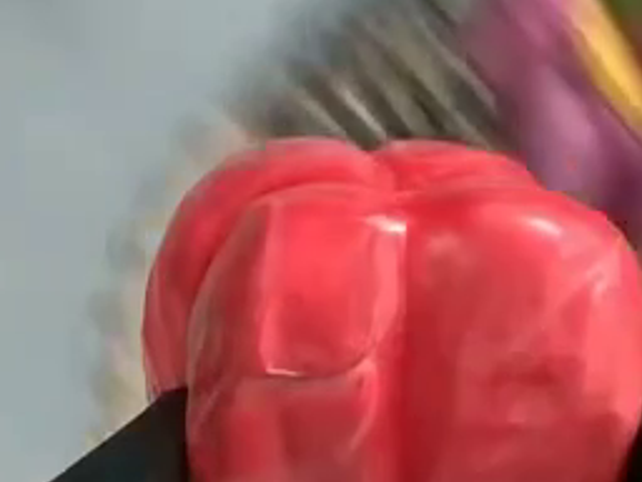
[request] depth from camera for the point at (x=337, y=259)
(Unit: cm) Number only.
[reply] 8.7
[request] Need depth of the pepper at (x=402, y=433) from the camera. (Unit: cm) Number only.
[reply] 8.8
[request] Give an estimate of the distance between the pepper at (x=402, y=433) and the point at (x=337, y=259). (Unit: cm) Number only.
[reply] 2.0
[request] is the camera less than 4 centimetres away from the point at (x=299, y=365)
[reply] nope
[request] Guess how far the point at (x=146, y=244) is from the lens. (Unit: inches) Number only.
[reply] 14.9
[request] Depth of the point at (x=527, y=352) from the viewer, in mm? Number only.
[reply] 87
